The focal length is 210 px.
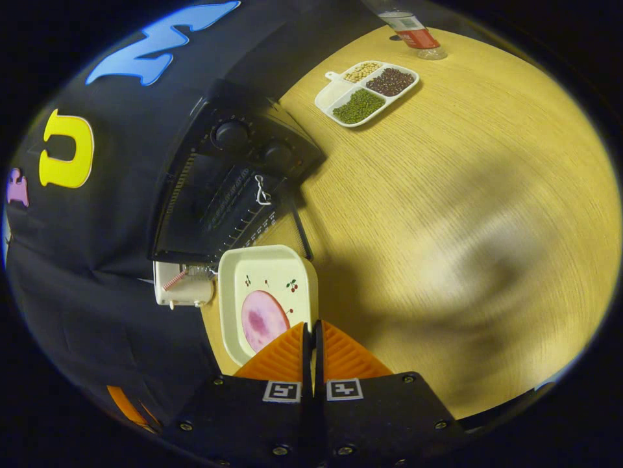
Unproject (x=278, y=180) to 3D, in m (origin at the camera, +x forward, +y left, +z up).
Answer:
(0.285, 0.046, 0.087)

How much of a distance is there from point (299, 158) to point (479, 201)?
0.22 meters

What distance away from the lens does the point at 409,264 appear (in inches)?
7.51

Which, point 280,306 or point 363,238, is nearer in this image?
point 280,306

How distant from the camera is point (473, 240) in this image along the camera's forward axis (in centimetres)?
14.8

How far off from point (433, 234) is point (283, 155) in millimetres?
195

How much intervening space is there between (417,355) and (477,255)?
0.13 m

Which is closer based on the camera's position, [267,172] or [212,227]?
[267,172]

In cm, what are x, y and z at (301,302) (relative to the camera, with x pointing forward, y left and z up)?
(15.8, 0.8, -6.2)

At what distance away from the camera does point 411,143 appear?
0.20 meters

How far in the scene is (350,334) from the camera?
222 mm

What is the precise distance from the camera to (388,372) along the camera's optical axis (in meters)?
0.07

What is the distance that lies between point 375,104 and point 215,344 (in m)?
0.74

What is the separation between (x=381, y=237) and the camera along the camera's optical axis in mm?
216

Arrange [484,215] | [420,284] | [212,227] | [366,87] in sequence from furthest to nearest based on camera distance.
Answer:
[212,227], [366,87], [420,284], [484,215]

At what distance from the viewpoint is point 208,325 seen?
0.53 m

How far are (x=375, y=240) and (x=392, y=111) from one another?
194 millimetres

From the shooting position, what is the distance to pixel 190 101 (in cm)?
32.1

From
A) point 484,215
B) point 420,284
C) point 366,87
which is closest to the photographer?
point 484,215

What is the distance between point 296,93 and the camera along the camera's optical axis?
366 millimetres

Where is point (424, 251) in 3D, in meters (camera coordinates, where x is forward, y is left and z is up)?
(0.182, -0.110, -0.019)

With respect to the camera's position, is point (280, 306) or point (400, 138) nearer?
point (280, 306)

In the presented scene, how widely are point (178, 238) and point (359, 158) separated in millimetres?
357
